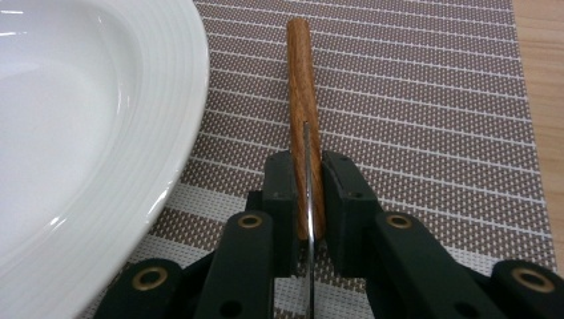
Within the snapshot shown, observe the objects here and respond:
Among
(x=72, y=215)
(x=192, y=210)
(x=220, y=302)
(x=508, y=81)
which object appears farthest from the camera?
(x=508, y=81)

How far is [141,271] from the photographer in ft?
0.193

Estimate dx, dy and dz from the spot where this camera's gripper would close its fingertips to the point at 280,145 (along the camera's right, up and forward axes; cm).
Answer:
(-0.9, 1.2, 1.3)

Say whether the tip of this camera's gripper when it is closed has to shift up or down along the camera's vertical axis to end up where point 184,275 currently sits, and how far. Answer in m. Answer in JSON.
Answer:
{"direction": "down", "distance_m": 0.018}

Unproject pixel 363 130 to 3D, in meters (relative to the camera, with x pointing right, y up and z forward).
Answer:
(0.036, 0.012, 0.126)

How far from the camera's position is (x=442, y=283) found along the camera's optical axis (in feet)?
0.167

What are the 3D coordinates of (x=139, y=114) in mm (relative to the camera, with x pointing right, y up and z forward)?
(-51, 16, 104)

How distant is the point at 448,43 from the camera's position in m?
0.148

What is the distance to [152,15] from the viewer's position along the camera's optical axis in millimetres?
124

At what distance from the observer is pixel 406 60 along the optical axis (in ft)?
0.474

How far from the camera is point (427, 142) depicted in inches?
4.79

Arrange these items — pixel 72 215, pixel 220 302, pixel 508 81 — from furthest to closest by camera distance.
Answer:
pixel 508 81 > pixel 72 215 > pixel 220 302

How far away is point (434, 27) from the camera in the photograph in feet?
0.507

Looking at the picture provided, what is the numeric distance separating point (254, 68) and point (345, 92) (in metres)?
0.047

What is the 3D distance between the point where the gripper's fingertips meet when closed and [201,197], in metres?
0.042

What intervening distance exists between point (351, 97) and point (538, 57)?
9.5cm

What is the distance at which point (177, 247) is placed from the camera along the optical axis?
10.6 centimetres

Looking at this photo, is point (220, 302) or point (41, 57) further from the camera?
point (41, 57)

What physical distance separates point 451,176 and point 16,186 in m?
0.175

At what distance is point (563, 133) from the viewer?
12.1 centimetres

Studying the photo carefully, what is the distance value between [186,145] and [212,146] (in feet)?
0.132

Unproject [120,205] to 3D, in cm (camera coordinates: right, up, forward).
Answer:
(-4.7, -1.4, 8.4)

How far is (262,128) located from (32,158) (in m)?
0.099

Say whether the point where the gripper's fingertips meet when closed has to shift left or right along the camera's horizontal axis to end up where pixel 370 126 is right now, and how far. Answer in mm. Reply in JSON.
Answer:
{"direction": "right", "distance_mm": 30}

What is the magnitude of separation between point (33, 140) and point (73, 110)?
2.0 centimetres
